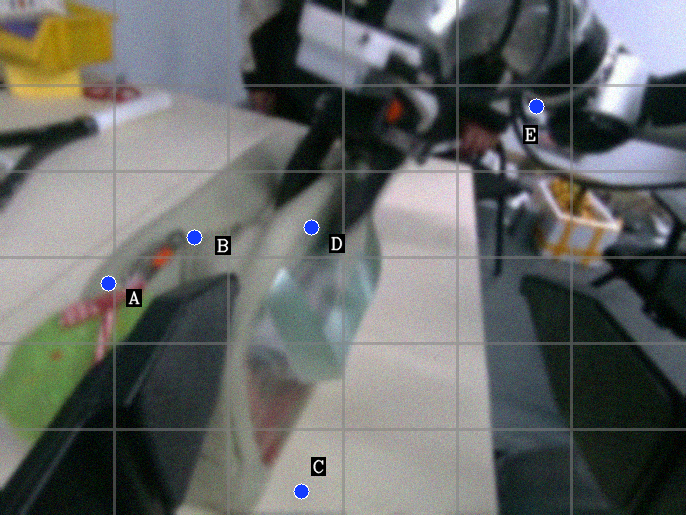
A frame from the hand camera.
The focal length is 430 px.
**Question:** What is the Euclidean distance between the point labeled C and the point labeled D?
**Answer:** The direct distance between the point labeled C and the point labeled D works out to 16 cm.

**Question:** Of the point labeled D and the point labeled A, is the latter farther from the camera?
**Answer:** No.

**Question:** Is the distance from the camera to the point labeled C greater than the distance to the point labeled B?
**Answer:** Yes.

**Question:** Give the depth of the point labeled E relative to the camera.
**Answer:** The scene depth at the point labeled E is 34 cm.

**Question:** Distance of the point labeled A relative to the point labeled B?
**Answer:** Taking depth into account, the point labeled B and the point labeled A are 4 cm apart.

